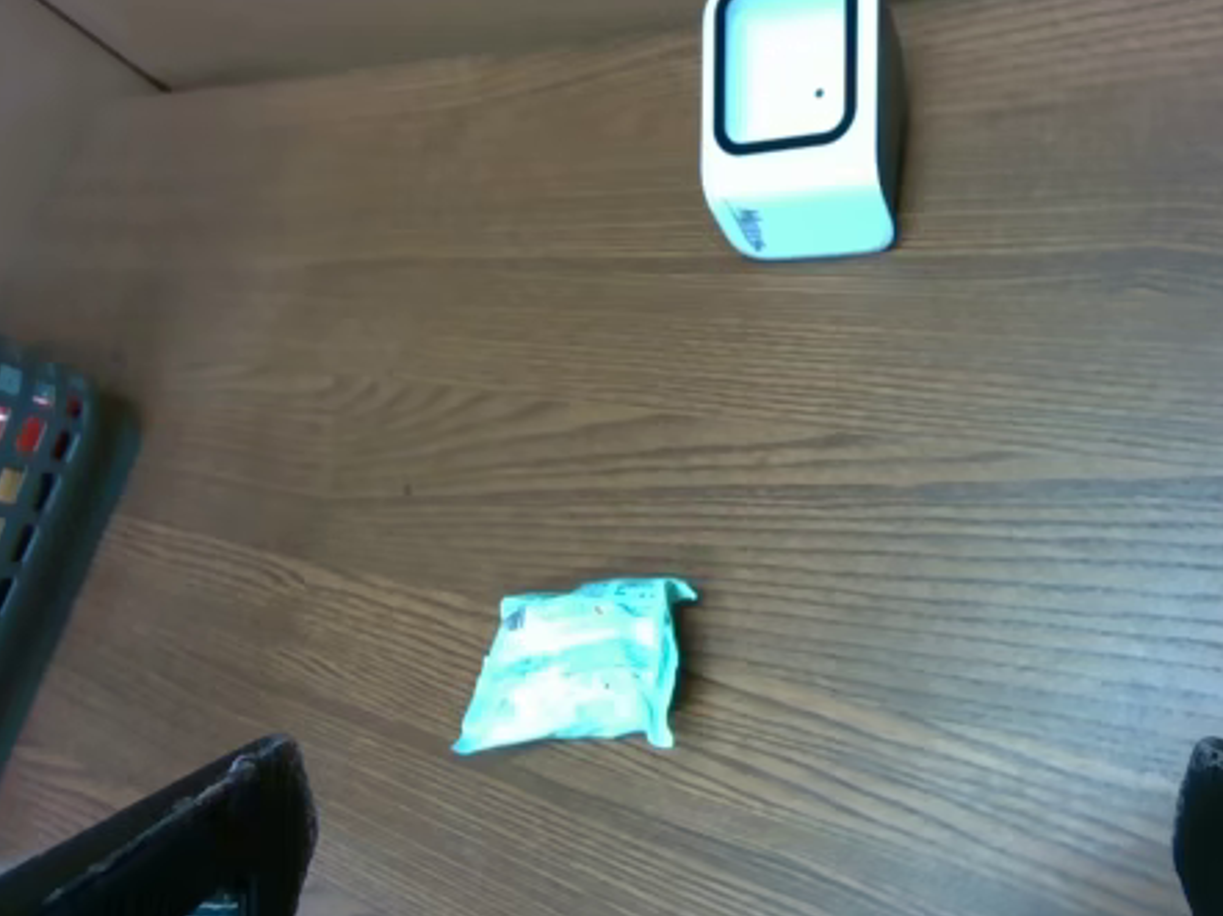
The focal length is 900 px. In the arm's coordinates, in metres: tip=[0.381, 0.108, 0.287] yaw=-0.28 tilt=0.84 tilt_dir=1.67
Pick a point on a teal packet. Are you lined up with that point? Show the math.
Teal packet: at (585, 654)
Spot straight below the gripper: (1033, 778)
Error right in the image: about -0.193 m
Error up in the image: about 0.054 m
Image right, in the arm's axes = (cos(yaw), sin(yaw)) = (cos(-0.28), sin(-0.28)) = (0.961, -0.276)
Image up, in the arm's axes = (-sin(yaw), cos(yaw)) = (0.276, 0.961)
Move = error right * image right + error up * image up = -0.193 * (0.961, -0.276) + 0.054 * (0.276, 0.961) = (-0.171, 0.105) m
Target = tip + move = (0.381, 0.108) + (-0.171, 0.105) = (0.210, 0.213) m
Distance to move = sqrt((-0.171)^2 + 0.105^2) = 0.201 m
Lined up (within 0.02 m)? 0.201 >= 0.02, so no
